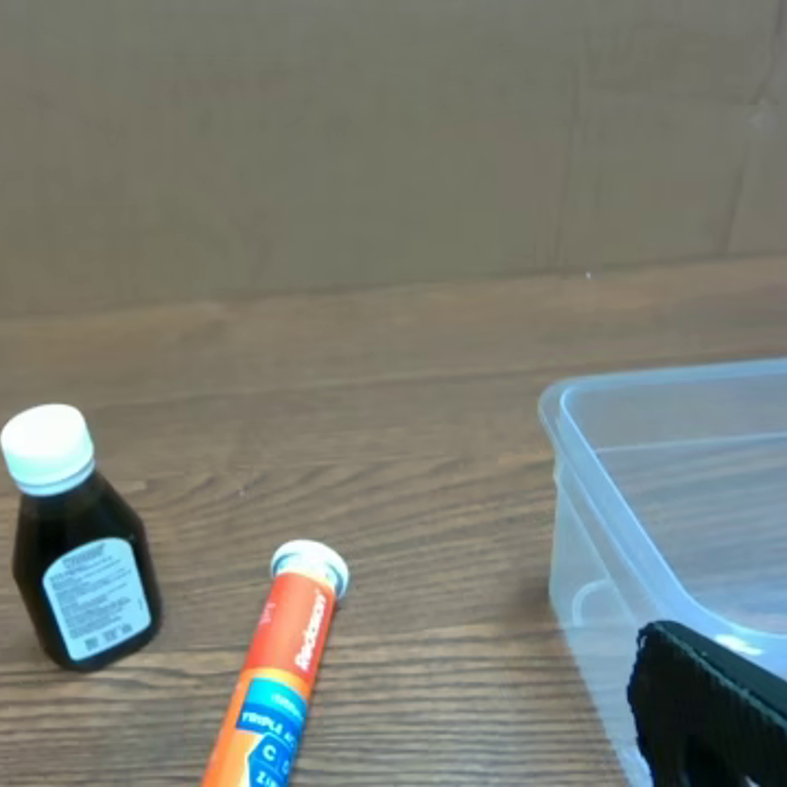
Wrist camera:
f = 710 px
**Question:** How far does the hand need to go straight ahead to be even with the white cap at 49,447? In millimetres, please. Return JSON.
**Answer:** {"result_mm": 148}

**Question:** left or right of the gripper, the dark bottle? Return JSON.
**Answer:** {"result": "left"}

**Question:** Please give the three-axis offset from the jaws to the orange tube. In millimetres, please. Return JSON. Positive means right and up and forward.
**Answer:** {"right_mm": -7, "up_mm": -130, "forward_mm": 96}

**Question:** How far from the camera would you say the dark bottle is? In millimetres, please. Return JSON.
**Answer:** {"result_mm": 267}

**Question:** Do we move right or left to line up with the white cap at 49,447? Return JSON.
**Answer:** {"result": "left"}

